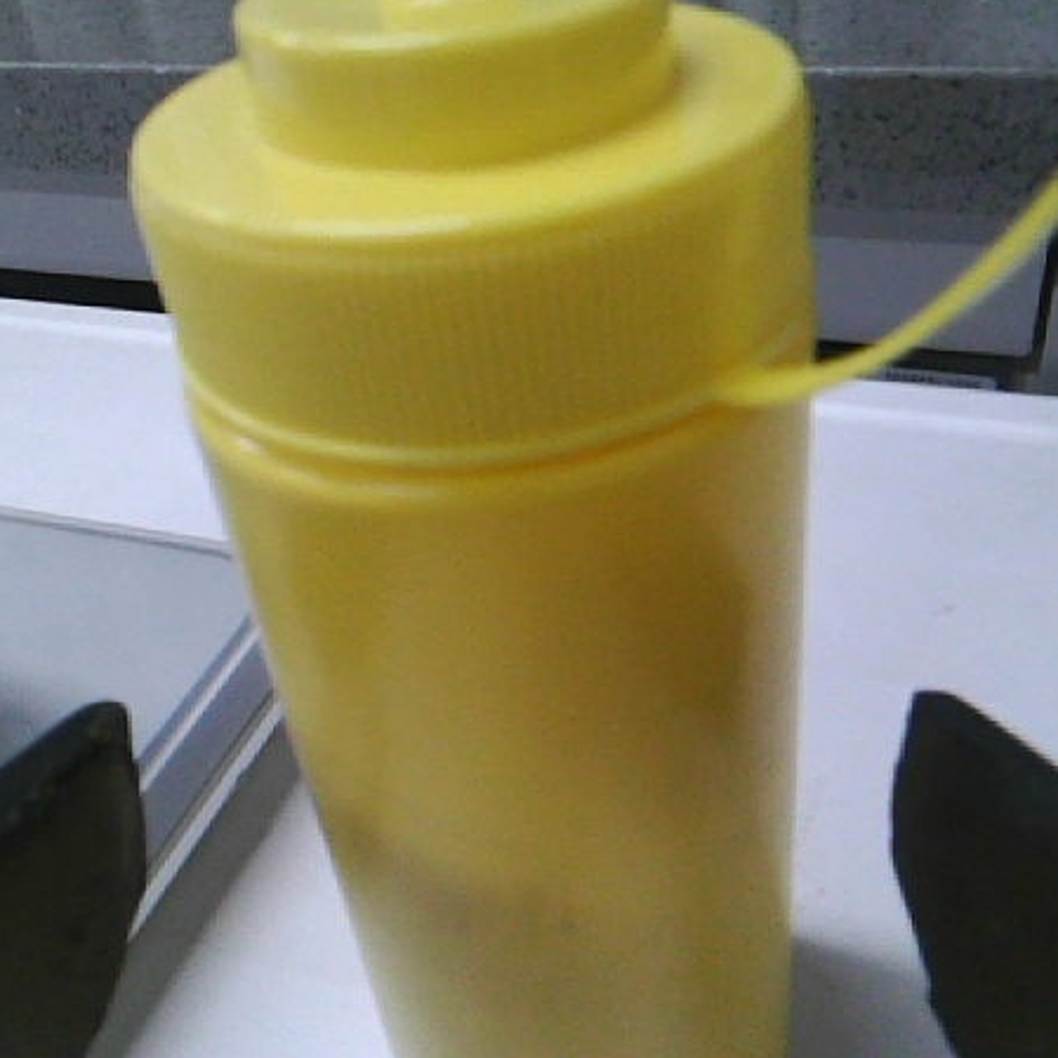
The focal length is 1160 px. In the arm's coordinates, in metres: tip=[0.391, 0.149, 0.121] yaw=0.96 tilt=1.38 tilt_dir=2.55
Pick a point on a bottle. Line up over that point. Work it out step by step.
Bottle: at (503, 521)
Spot straight below the gripper: (545, 786)
Error right in the picture ≈ 0.000 m
Error up in the picture ≈ -0.002 m
Picture right, in the arm's axes = (cos(yaw), sin(yaw)) = (cos(0.96), sin(0.96)) = (0.574, 0.819)
Picture up, in the arm's axes = (-sin(yaw), cos(yaw)) = (-0.819, 0.574)
Move = error right × picture right + error up × picture up = 0.000 × (0.574, 0.819) + (-0.002) × (-0.819, 0.574) = (0.002, -0.001) m
Target = tip + move = (0.391, 0.149) + (0.002, -0.001) = (0.393, 0.148) m
Length of the move = √(0.002² + (-0.001)²) = 0.002 m
Lined up to begin with (within 0.02 m)? 0.002 < 0.02, so yes
